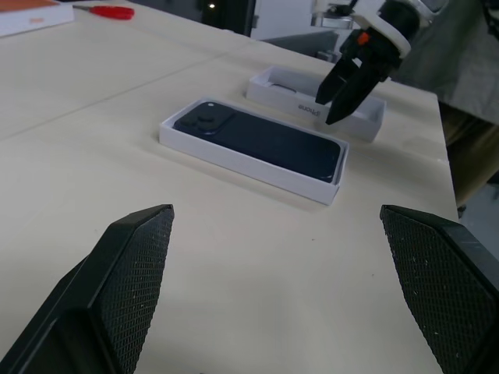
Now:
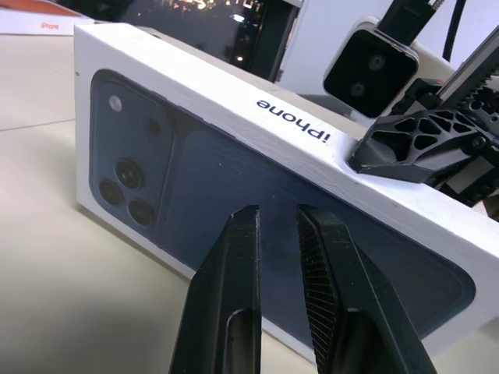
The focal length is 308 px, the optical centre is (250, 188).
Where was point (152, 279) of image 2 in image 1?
[186, 207]
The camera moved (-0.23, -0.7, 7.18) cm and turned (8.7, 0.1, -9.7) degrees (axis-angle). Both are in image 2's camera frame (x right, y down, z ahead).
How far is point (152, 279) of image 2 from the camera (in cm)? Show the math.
In image 1: (186, 207)
Lens distortion: small
Without the rotation = (186, 207) rotated by (-8.7, -0.1, 9.7) degrees = (178, 243)
Shift in y = 243 - 279 = -36 px
Pixels from centre = 243 - 188 = 55 px
Depth = (focal length * move down - pixels from centre * move ahead) / shift = (308 * (-0.7) - 55 * 7.18) / (-36) = (-215.6 - 394.9) / (-36) = -610.5 / (-36) = 17.0 cm
